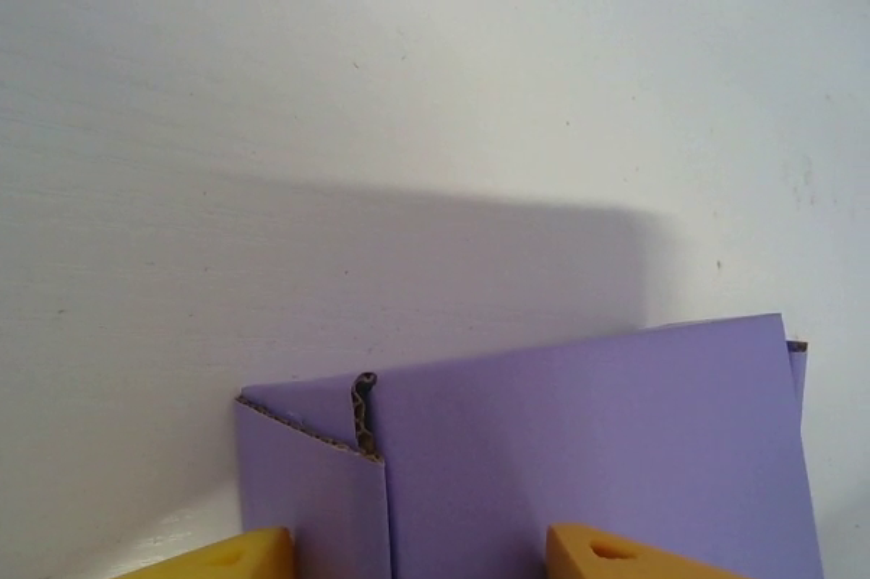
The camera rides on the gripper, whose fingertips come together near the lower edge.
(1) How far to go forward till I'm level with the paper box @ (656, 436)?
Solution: Around 3.2 centimeters forward.
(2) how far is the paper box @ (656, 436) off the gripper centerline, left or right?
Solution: I'd say 5.1 centimeters to the right.
